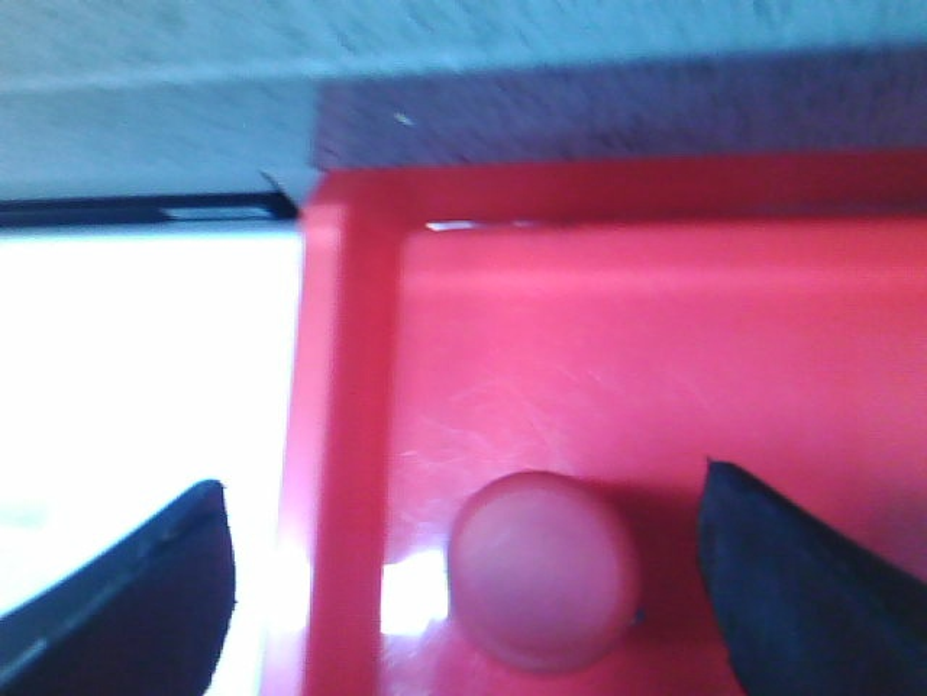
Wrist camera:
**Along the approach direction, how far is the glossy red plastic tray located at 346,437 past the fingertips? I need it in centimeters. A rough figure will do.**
9

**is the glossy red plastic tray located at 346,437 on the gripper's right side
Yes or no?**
no

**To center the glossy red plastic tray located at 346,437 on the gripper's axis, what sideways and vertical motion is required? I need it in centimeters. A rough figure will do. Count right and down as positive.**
[-4, 3]

